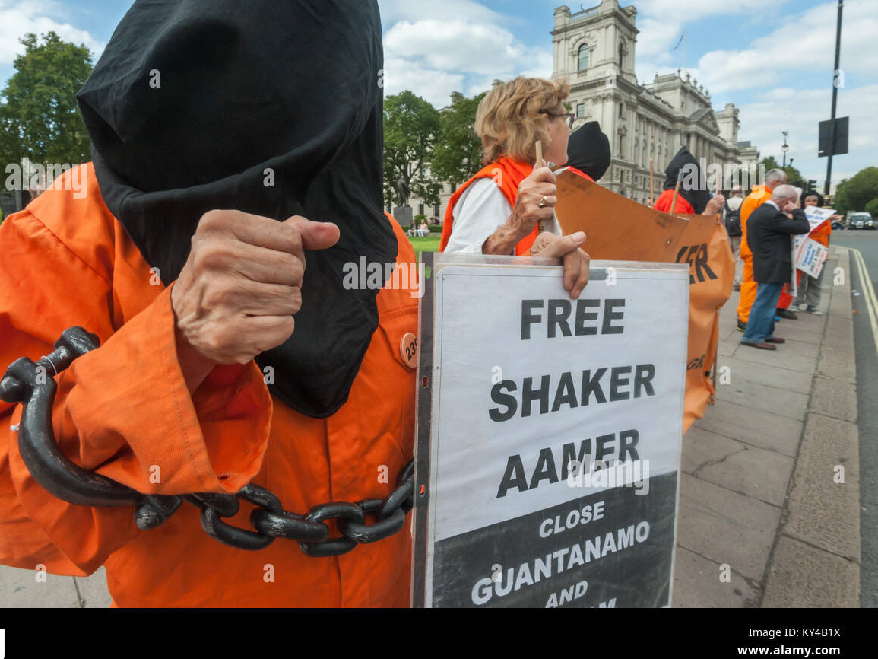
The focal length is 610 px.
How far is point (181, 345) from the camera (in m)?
0.53
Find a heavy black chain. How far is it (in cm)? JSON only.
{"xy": [163, 507], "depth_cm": 58.8}
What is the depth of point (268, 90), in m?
0.58
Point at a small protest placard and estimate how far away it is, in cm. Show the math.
Location: (549, 434)
Opposite edges: (534, 603), (561, 271)
Size in pixels = √((561 − 534)² + (603 − 271)²) = 333 px
True size ≈ 45.0 cm
Distance from the camera = focal length × true size ÷ size in pixels = 610 × 45.0 ÷ 333 = 82.4 cm
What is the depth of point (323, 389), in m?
0.64
